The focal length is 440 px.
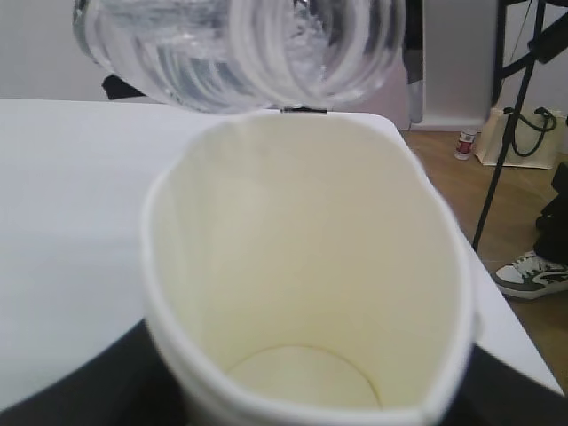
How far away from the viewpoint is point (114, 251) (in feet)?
0.940

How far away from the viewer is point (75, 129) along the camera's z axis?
435mm

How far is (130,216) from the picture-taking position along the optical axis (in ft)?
1.048

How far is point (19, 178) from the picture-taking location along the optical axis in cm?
35.3

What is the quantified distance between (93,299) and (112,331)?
0.092 feet

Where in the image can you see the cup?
(302, 265)

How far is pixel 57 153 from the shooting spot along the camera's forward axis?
391mm

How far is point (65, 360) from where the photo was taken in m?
0.217

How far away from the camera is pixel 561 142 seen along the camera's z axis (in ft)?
5.845

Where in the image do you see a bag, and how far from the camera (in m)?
(532, 134), 1.772 m

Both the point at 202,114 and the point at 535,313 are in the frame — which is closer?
the point at 202,114

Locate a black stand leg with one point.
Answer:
[506, 151]

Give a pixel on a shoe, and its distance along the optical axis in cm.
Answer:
(532, 274), 114.7 cm

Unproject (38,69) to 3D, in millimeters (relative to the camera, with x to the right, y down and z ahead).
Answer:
(-458, -240, 823)

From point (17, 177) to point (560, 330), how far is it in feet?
3.933

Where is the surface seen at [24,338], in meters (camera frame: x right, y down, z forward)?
(-0.133, 0.072, 0.227)

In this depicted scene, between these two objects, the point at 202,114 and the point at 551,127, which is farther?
the point at 551,127

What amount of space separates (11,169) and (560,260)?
1.263 m

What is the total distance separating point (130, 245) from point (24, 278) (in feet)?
0.203

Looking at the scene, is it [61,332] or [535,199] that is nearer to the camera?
[61,332]

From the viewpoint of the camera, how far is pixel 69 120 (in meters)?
0.452
